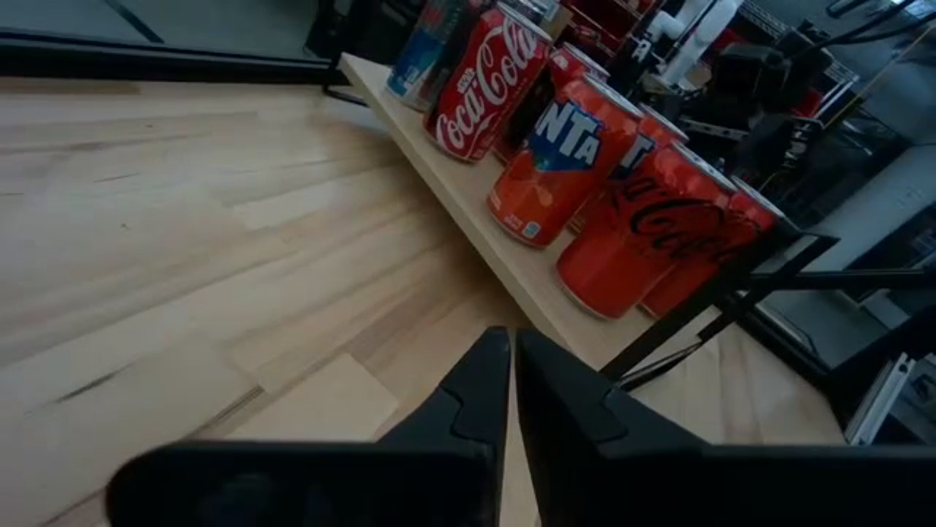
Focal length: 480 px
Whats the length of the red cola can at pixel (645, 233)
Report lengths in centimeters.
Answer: 12 centimeters
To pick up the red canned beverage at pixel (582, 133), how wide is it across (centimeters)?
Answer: 6 centimeters
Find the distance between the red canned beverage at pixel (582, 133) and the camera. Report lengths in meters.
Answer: 0.31 meters
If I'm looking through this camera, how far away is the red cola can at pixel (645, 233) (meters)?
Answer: 0.31 meters
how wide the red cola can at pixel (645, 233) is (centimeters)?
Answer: 7 centimeters
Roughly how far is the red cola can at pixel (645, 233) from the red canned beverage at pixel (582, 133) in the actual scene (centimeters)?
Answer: 8 centimeters
